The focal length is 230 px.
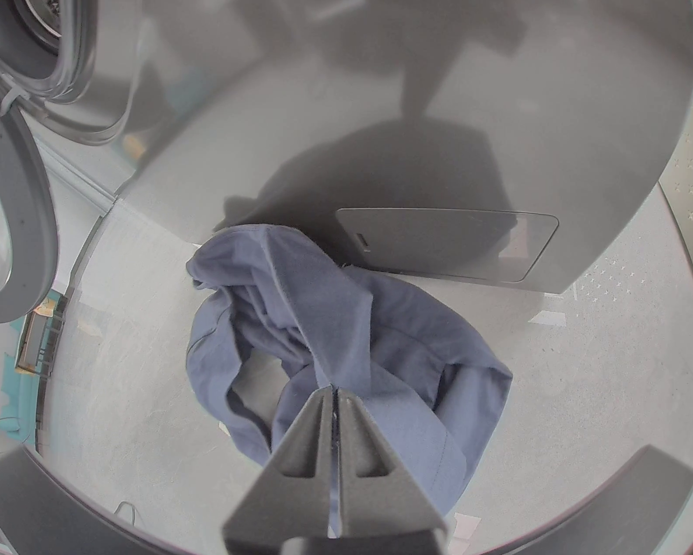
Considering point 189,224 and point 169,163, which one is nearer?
point 169,163

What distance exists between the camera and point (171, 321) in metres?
0.36

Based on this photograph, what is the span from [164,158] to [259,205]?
9.3cm

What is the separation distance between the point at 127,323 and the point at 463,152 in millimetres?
749

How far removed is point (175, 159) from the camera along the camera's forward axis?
137 mm

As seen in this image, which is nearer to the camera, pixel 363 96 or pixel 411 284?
pixel 363 96

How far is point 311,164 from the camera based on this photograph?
0.11m

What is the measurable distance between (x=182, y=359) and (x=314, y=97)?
40.5 cm

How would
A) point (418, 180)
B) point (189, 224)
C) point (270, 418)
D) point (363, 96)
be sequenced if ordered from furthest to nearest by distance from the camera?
1. point (189, 224)
2. point (270, 418)
3. point (418, 180)
4. point (363, 96)

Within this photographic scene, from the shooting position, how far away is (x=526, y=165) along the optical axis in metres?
0.07

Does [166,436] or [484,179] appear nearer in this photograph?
[484,179]

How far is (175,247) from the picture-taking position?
47.3cm

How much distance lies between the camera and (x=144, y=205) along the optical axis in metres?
0.27

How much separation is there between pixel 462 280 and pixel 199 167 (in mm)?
227

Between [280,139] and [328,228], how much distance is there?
80mm

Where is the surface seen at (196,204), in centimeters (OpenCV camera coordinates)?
(-15.8, -7.7, 20.5)

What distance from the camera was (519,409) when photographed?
0.15 m

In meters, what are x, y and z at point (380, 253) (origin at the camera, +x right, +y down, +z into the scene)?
(0.028, -0.019, 0.182)

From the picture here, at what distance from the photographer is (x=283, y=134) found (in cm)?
9.5

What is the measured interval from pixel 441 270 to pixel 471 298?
5.1 centimetres

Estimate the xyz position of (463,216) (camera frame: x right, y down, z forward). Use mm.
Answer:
(62, -31, 110)

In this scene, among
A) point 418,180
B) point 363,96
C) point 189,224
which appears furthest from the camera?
point 189,224

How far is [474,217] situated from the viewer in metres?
0.11
